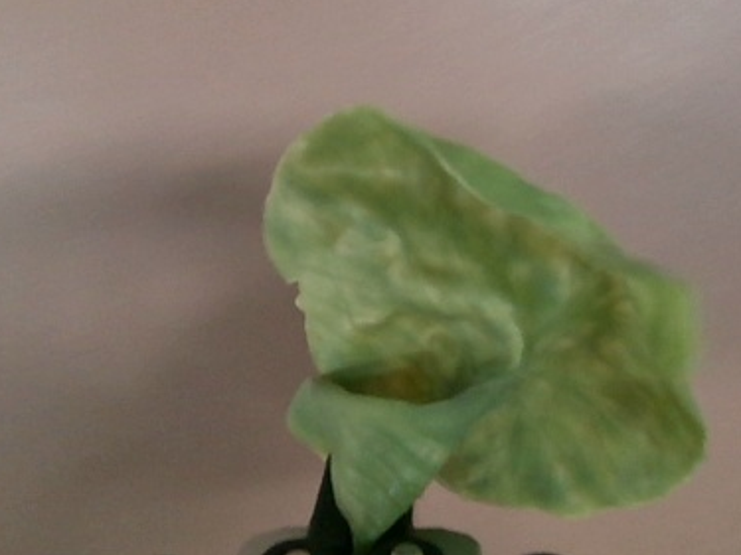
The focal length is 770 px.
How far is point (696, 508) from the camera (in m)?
0.268
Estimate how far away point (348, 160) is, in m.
0.152
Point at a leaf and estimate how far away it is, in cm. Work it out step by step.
Pixel: (502, 356)
Edge pixels: (307, 333), (680, 285)
Size in the image = √((680 - 307)² + (333 - 285)²) = 376 px
Physical size ≈ 7.7 cm
Depth = focal length × physical size / size in the image = 770 × 7.7 / 376 = 15.8 cm
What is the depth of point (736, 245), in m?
0.254
